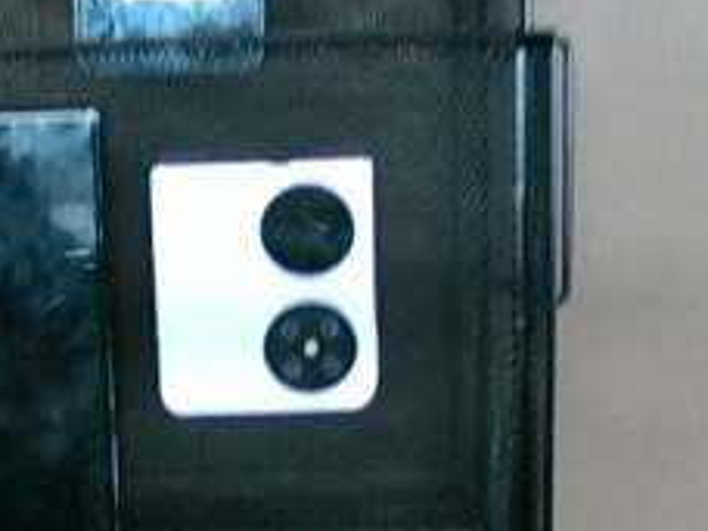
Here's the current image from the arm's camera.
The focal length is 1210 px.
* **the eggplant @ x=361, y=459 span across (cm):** no eggplant in view
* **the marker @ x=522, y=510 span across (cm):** marker not visible
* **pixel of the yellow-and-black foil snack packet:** can't see any yellow-and-black foil snack packet
